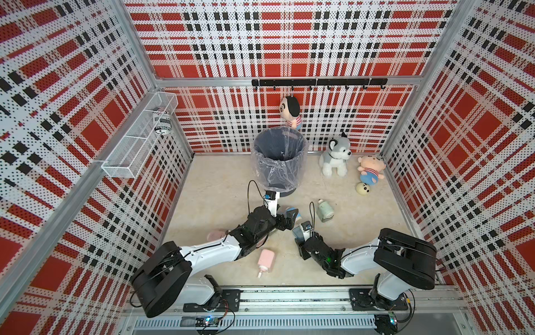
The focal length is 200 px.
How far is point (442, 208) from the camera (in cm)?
84.1
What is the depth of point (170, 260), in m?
0.474
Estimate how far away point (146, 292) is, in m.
0.423
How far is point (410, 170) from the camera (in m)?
1.042
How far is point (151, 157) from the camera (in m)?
0.911
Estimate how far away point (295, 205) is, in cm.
101.8
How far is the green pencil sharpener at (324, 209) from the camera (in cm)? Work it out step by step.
Real size ≈ 10.1 cm
Edges: (319, 199), (329, 219)
Size in pixels = sqrt((329 - 319)^2 + (219 - 199)^2) = 22 px
Depth = focal length * real size / size in pixels = 200 * 10.1 / 22 = 91.8 cm
